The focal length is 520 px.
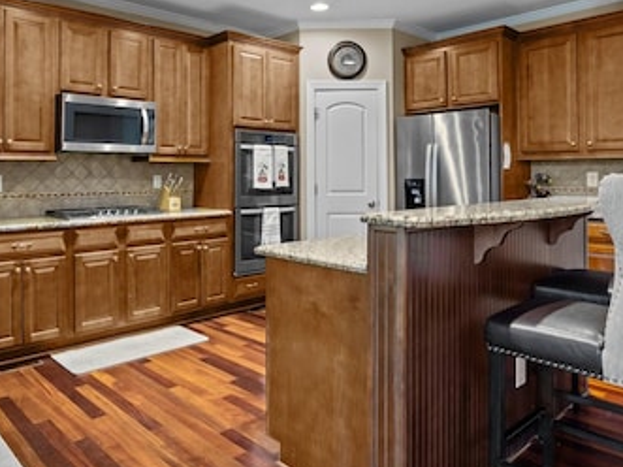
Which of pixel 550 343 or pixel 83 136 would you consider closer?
pixel 550 343

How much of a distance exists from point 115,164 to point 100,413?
89.0 inches

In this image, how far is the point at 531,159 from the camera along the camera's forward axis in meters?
4.57

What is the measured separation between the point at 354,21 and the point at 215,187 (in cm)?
207

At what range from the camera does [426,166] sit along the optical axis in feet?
15.8

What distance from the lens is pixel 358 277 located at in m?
1.84

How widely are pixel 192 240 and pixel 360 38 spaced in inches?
99.2

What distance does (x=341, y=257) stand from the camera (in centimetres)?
193

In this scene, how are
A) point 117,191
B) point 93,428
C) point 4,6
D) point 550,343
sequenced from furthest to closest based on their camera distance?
point 117,191
point 4,6
point 93,428
point 550,343

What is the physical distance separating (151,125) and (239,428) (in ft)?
8.38

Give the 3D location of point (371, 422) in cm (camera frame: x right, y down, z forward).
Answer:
(19, 61, 182)

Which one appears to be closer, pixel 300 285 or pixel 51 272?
pixel 300 285

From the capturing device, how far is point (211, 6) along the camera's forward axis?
4362 millimetres

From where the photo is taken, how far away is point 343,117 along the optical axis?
498 cm

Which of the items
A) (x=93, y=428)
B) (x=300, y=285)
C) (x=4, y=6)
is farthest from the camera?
(x=4, y=6)

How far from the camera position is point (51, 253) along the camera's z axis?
3.47m

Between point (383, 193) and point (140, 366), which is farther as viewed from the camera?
point (383, 193)

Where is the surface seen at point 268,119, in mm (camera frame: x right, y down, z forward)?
(-400, -1053, 4662)

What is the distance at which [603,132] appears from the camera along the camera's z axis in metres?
4.10

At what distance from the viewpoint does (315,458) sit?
210 centimetres

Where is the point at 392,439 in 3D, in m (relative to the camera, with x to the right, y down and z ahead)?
(0.26, 0.65, 1.78)

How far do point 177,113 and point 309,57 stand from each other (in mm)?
1441

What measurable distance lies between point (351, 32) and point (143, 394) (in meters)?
3.68
